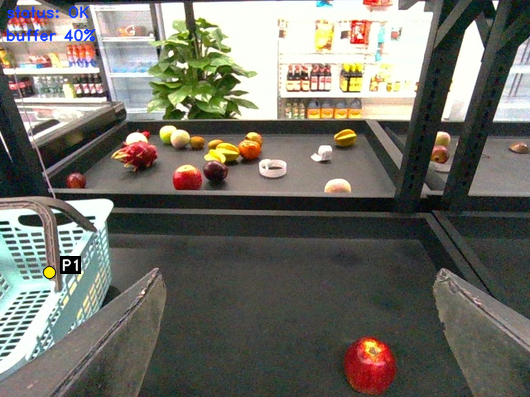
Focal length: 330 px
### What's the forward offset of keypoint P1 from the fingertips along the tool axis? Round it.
25 cm

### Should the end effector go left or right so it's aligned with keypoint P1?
left

